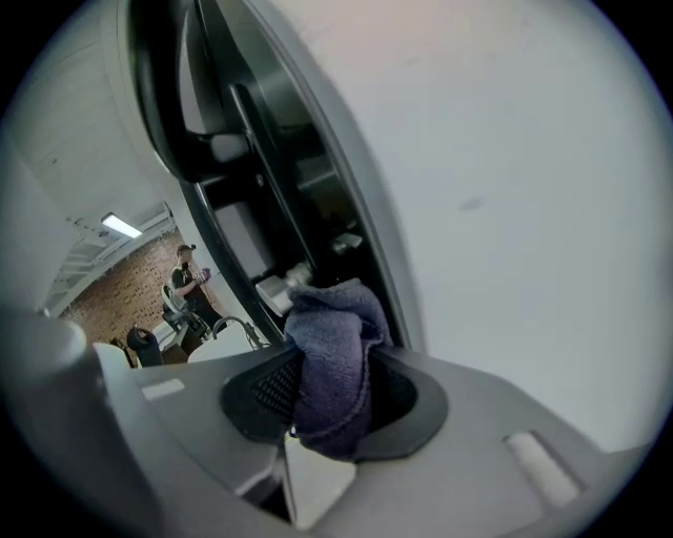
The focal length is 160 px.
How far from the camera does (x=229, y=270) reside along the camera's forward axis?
129 millimetres

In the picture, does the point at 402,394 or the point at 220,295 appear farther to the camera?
the point at 220,295

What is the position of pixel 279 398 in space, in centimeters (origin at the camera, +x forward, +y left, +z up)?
(6.8, 3.1, -7.4)

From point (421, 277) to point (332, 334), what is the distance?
54 millimetres

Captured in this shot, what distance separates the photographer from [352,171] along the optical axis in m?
0.058

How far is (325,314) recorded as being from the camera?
8.7 cm

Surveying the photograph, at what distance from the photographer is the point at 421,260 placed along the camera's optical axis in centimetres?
6.5

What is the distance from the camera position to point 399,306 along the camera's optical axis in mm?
78

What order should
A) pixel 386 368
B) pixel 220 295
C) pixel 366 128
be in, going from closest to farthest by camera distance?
pixel 366 128
pixel 386 368
pixel 220 295

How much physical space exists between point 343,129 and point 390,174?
0.027 meters

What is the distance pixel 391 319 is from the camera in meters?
0.083

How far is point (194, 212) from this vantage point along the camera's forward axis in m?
0.111

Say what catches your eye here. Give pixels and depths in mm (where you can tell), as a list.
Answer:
- blue-grey cloth [330,353]: 80 mm
- small pale fitting [276,290]

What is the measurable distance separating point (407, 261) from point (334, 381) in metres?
0.076

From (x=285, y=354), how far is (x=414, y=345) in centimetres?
7.8

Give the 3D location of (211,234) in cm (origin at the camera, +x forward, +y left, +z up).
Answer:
(11.9, 11.1, 2.6)

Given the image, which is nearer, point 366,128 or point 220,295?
point 366,128

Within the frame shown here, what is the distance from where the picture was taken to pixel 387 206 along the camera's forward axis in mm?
62
